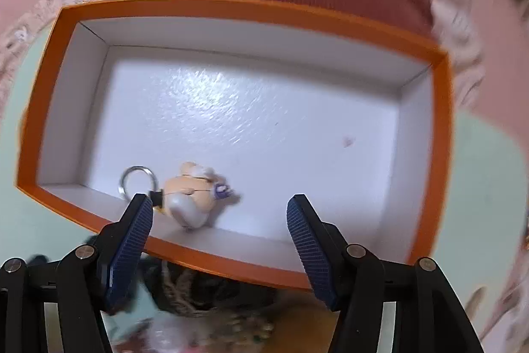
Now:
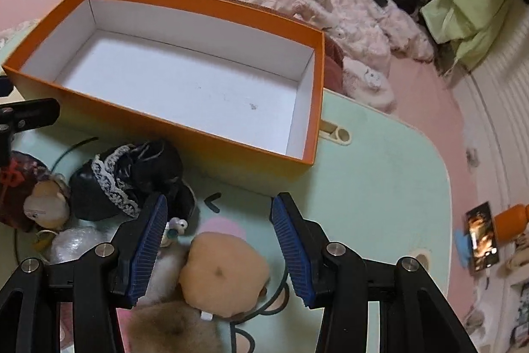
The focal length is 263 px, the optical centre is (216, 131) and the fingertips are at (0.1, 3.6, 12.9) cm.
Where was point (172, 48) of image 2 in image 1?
[218, 58]
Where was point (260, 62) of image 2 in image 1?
[344, 68]
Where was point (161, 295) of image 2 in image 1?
out of view
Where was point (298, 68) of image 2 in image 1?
[401, 75]
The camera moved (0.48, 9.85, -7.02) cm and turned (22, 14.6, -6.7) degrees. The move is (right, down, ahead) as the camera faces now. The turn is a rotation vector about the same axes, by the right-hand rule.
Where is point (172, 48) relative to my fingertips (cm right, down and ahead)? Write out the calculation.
Match in image 1: (218, 58)
Lens distortion: small
With the camera's turn undone = (218, 58) rotated by (-22, -14.6, 6.7) degrees = (153, 157)
Disparity in y = 157 - 48 = 109 px
Pixels from centre = 157 - 131 = 26 px
Depth = (focal length * move down - pixels from centre * move ahead) / disparity = (263 * 9.85 - 26 * (-7.02)) / 109 = (2590.55 - (-182.52)) / 109 = 2773.07 / 109 = 25.4 cm
Right of the camera ~ -4.5 cm
Down from the camera ~ -8.4 cm
From the fingertips = (right, down, depth) - fingertips = (-4.5, -8.4, 25.4) - (0.1, 3.6, 12.9) = (-4.6, -12.0, 12.5) cm
Between the fingers? no
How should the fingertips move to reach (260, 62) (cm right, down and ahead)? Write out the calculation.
Match in image 1: (344, 68)
Lens distortion: significant, but it mostly cancels in the depth
With the camera's turn undone = (344, 68) rotated by (-22, -14.6, 6.7) degrees = (268, 182)
Disparity in y = 182 - 62 = 120 px
Pixels from centre = 182 - 131 = 51 px
Depth = (focal length * move down - pixels from centre * move ahead) / disparity = (263 * 9.85 - 51 * (-7.02)) / 120 = (2590.55 - (-358.02)) / 120 = 2948.57 / 120 = 24.6 cm
Right of the camera ~ 4.2 cm
Down from the camera ~ -6.7 cm
From the fingertips = (right, down, depth) - fingertips = (4.2, -6.7, 24.6) - (0.1, 3.6, 12.9) = (4.1, -10.3, 11.7) cm
Between the fingers? no
